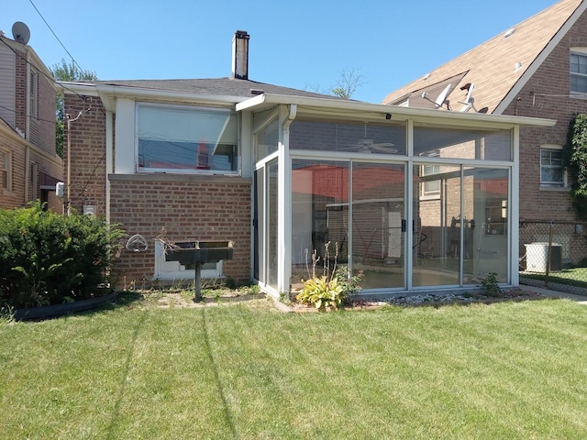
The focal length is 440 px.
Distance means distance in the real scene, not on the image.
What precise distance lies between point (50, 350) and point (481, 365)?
4.29 m

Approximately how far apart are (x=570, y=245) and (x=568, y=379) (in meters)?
10.6

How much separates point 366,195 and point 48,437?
5.63 meters

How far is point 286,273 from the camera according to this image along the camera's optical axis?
6.80 m

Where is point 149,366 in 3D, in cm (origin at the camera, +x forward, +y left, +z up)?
(404, 133, -135)

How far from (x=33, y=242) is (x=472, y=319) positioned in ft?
20.2

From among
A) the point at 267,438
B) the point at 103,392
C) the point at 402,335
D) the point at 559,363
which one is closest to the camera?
the point at 267,438

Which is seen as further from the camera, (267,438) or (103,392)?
(103,392)

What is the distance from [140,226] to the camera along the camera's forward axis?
25.7ft

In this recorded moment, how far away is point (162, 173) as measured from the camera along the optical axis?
26.1 ft

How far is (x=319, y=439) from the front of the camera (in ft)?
9.24

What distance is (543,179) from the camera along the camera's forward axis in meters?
12.8

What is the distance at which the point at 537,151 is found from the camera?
12391 millimetres

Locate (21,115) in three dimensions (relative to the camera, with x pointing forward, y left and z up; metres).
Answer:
(13.81, 8.60, 3.29)

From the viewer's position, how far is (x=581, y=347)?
4.79m

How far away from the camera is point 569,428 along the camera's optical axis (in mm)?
2990

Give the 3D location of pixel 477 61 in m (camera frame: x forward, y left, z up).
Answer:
(15.63, -6.58, 5.66)

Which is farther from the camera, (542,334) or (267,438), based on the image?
(542,334)

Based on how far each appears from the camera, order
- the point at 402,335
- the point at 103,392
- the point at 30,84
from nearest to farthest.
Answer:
the point at 103,392, the point at 402,335, the point at 30,84

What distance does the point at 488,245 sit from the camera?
26.8ft

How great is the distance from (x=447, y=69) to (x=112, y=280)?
51.1ft

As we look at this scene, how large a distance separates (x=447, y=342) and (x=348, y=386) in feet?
5.91
